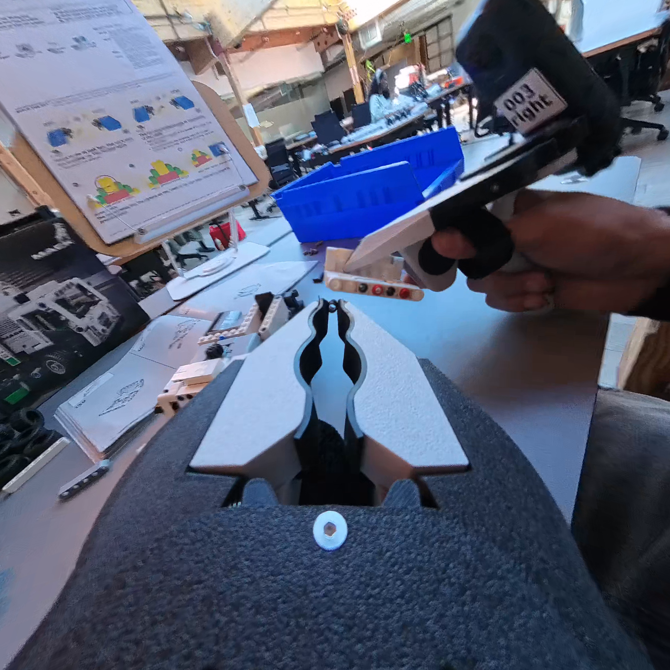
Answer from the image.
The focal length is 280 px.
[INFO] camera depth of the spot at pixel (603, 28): 8.1 ft
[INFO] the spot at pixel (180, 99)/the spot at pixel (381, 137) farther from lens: the spot at pixel (381, 137)
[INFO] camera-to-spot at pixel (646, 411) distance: 1.0 ft
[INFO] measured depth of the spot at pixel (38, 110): 1.4 ft
